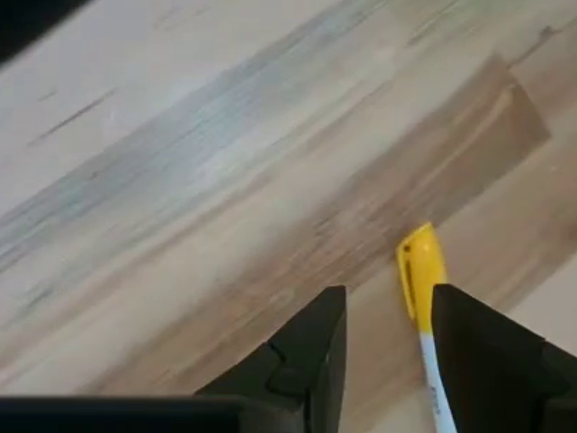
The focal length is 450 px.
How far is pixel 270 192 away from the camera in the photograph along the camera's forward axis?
0.525 feet

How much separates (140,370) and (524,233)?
147 millimetres

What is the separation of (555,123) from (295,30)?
10.7 centimetres

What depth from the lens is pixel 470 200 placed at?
0.16 metres

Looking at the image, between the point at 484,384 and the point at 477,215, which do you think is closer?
the point at 484,384

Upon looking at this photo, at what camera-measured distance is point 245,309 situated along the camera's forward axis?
158mm

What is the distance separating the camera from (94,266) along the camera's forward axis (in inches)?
6.13

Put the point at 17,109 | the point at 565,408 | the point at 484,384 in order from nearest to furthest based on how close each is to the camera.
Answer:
the point at 565,408
the point at 484,384
the point at 17,109

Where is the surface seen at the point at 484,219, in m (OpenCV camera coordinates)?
(0.074, 0.001, 0.164)

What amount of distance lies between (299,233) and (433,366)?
6.7 centimetres

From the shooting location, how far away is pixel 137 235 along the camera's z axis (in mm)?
157

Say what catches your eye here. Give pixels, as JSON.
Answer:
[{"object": "yellow-capped marker", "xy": [424, 326]}]

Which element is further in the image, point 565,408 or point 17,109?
point 17,109

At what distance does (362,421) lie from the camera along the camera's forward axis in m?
0.16

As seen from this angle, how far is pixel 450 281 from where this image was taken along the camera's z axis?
16.2 centimetres

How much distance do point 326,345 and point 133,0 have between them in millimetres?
140

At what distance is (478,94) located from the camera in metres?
0.17

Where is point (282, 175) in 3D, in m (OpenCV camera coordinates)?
(-0.001, -0.014, 0.161)
